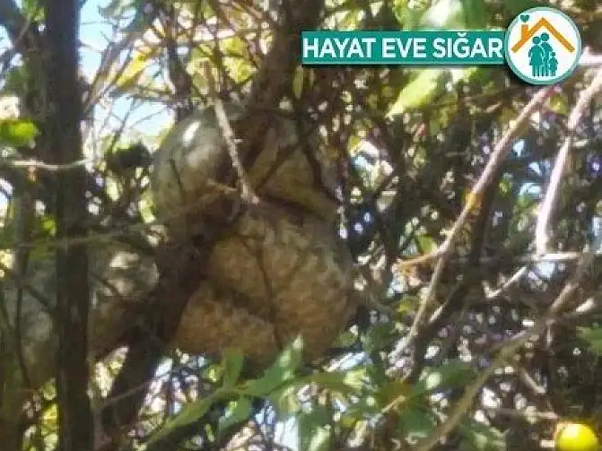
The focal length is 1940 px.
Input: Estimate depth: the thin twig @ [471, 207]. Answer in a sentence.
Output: It's 1.31 m away.
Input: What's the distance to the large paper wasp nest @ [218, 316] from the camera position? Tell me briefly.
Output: 1.58 m from the camera.
